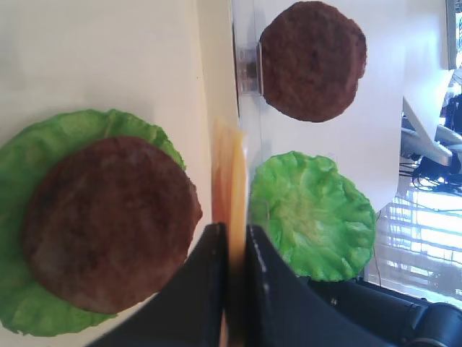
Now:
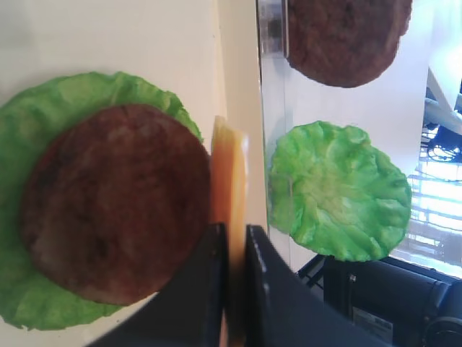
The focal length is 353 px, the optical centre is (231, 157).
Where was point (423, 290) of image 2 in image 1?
[400, 313]
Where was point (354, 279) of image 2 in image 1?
[335, 302]
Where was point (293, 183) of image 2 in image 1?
[271, 207]
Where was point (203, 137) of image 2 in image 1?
[186, 165]
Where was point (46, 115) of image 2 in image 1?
[49, 145]
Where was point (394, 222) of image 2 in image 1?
[361, 243]
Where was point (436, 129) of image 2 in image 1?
[419, 159]
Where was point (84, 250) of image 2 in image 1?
[76, 262]
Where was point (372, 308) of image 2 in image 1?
hidden
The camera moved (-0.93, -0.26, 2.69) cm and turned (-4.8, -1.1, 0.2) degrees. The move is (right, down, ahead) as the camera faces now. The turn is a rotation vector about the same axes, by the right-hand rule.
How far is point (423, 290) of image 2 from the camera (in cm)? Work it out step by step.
Match in image 1: (400, 313)
Lens distortion: small
With the camera's turn undone = (400, 313) rotated by (4.8, 1.1, -0.2) degrees = (403, 280)
Parallax in x = 403 - 423 = -20 px
Pixels from centre = 403 - 231 = 172 px
Depth = (focal length * move right - pixels from centre * move ahead) / parallax = (353 * (-0.93) - 172 * 2.69) / (-20) = (-328.29 - 462.68) / (-20) = -790.97 / (-20) = 39.5 cm
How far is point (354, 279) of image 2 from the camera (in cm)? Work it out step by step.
Match in image 1: (335, 302)
Lens distortion: small
With the camera's turn undone = (335, 302) rotated by (4.8, 1.1, -0.2) degrees = (340, 269)
Parallax in x = 340 - 354 = -14 px
Pixels from centre = 340 - 231 = 109 px
Depth = (focal length * move right - pixels from centre * move ahead) / parallax = (353 * (-0.93) - 109 * 2.69) / (-14) = (-328.29 - 293.21) / (-14) = -621.5 / (-14) = 44.4 cm
